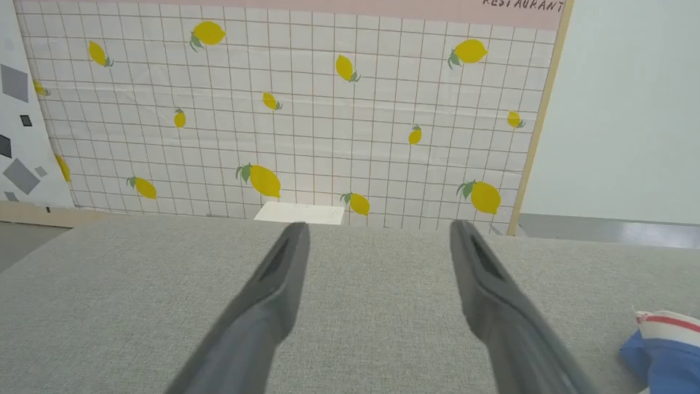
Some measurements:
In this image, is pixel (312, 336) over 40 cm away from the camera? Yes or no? No
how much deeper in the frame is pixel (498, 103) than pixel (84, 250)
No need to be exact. Pixel (498, 103) is farther by 43 cm.
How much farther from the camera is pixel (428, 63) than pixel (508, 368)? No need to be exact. Close to 74 cm.
